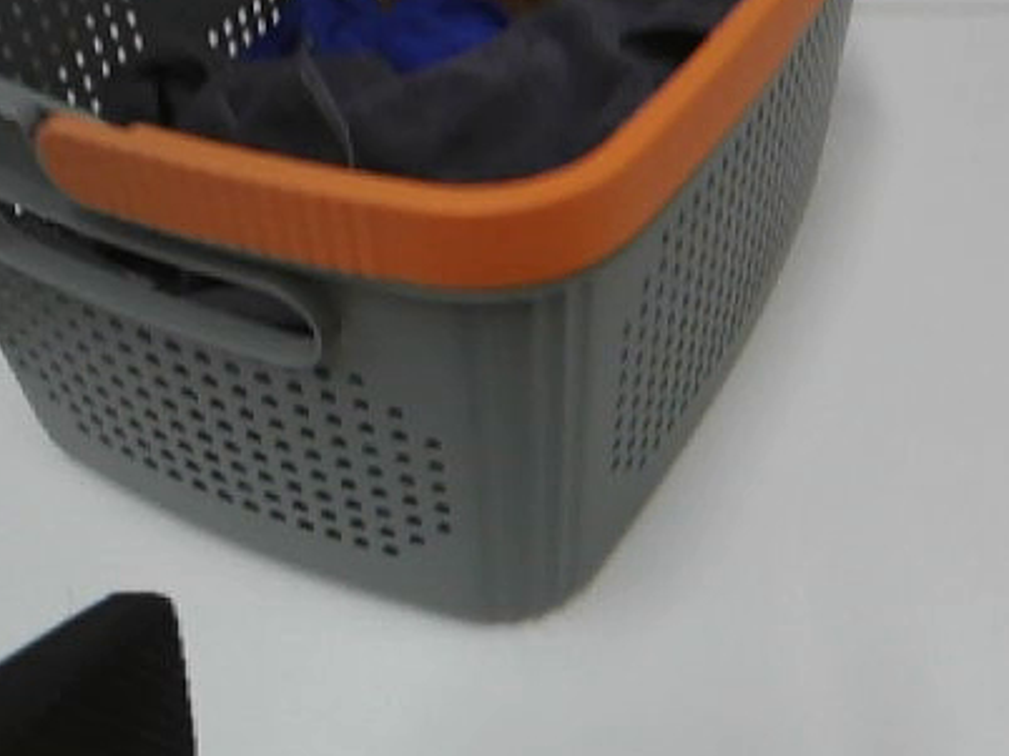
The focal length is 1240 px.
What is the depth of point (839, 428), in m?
0.51
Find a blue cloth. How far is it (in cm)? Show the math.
Position in the image: (427, 26)
Opposite edges: (286, 10), (503, 27)
Size in pixels = √((503 - 286)² + (27 - 10)²) = 218 px
Real size ≈ 9.7 cm
Distance from the camera = focal length · real size / size in pixels = 1240 · 9.7 / 218 = 55.2 cm
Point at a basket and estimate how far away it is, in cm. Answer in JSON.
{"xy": [422, 390], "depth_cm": 33.9}
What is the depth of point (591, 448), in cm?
38.1
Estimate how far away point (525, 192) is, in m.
0.29
